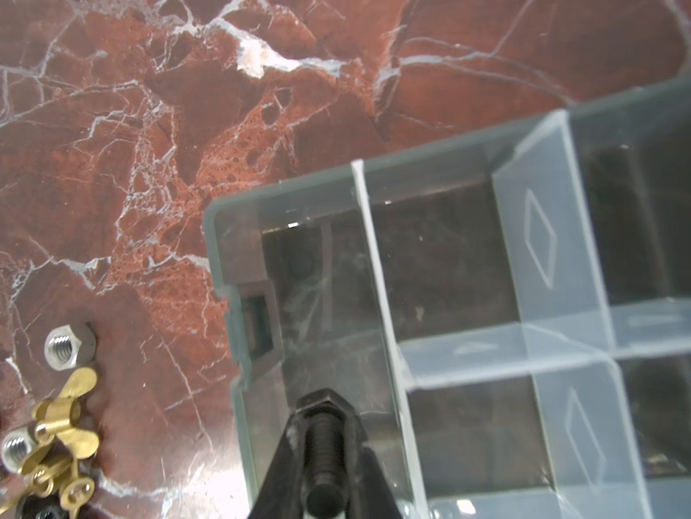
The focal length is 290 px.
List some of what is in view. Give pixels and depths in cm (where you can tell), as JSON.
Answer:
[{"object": "translucent divider", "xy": [375, 251]}, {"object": "black hex-head steel screw", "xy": [323, 449], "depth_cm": 8.0}, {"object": "clear grey plastic organizer box", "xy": [221, 215]}]

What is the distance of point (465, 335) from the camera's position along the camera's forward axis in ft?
0.50

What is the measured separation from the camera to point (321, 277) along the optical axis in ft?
0.53

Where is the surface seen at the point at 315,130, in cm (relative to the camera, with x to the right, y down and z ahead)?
(-1.8, -6.8, 16.5)

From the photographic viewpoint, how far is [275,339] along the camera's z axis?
0.503ft

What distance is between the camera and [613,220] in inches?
5.93

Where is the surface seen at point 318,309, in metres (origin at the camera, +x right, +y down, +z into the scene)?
(-0.016, 0.026, 0.159)

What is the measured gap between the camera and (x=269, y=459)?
0.446 feet

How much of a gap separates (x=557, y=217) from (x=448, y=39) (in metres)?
0.11

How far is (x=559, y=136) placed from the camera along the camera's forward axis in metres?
0.10

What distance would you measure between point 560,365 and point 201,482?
0.612ft

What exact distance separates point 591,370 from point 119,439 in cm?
23.9

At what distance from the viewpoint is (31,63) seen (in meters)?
0.18

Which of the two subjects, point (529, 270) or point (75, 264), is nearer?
point (529, 270)

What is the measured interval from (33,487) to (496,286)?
284 mm

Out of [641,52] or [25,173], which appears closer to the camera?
[641,52]

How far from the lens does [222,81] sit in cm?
17.1

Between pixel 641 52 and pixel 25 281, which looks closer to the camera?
pixel 641 52
